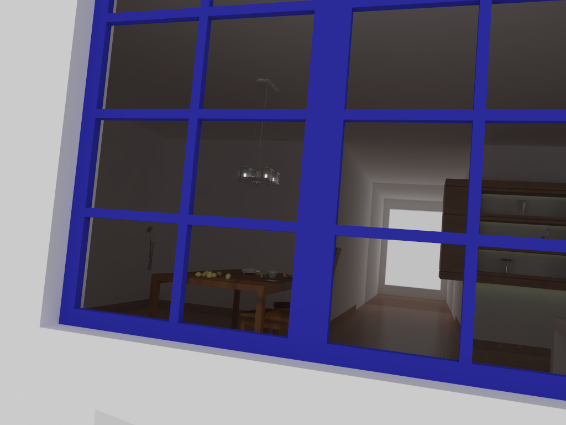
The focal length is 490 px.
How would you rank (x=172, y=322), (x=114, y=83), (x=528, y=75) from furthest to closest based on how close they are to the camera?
(x=114, y=83) > (x=528, y=75) > (x=172, y=322)

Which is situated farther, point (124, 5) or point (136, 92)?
point (136, 92)

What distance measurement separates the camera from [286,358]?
55.5 inches

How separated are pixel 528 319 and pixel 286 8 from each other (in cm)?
554

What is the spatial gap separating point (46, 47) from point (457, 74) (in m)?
3.18

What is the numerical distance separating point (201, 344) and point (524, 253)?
5.36 m

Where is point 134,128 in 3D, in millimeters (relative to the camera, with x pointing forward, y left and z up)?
(6573, 1998, 1123)

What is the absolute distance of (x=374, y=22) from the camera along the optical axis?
3131 millimetres

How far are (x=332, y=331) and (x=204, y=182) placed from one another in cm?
280

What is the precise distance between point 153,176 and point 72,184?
220 inches

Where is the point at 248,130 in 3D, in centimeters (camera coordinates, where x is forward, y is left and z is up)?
(644, 45, 107)

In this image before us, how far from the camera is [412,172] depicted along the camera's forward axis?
8563 millimetres

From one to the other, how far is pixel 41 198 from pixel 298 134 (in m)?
4.99

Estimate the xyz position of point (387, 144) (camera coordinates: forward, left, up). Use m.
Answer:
(6.57, -1.40, 0.91)

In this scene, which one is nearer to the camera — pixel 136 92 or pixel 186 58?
pixel 186 58

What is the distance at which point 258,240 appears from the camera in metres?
6.87

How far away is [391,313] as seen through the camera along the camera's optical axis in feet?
28.6

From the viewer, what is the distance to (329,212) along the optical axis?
141 cm

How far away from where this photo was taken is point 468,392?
121 cm

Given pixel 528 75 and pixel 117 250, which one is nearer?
pixel 528 75

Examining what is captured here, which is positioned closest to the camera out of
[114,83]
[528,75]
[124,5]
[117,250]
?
[124,5]

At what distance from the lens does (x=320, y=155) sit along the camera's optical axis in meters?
1.43

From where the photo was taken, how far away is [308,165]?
1441 mm
